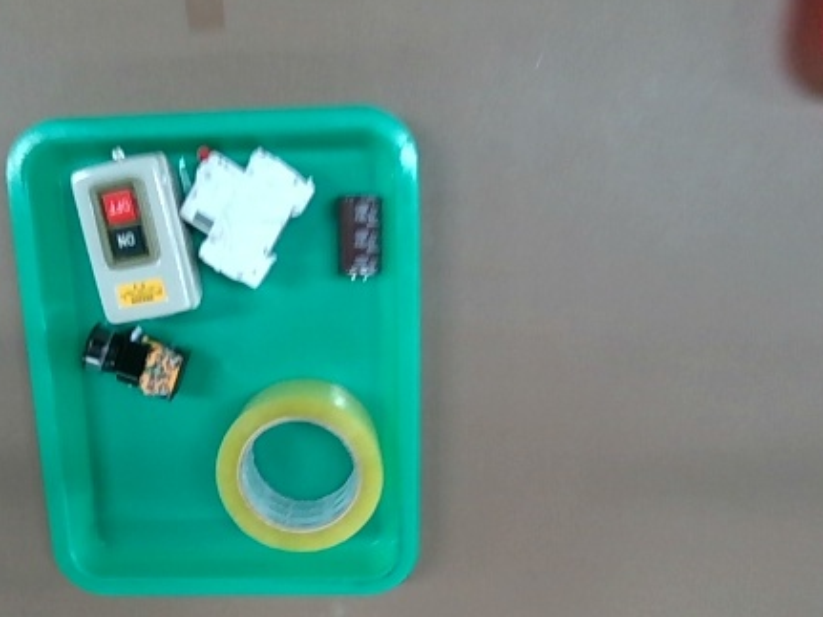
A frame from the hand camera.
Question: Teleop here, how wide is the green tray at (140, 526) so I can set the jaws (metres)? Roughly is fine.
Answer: 0.26 metres

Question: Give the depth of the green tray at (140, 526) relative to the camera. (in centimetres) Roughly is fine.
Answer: 56 centimetres

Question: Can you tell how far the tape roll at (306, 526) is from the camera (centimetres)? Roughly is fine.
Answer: 51 centimetres

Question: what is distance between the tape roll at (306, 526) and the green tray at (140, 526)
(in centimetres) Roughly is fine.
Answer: 14 centimetres

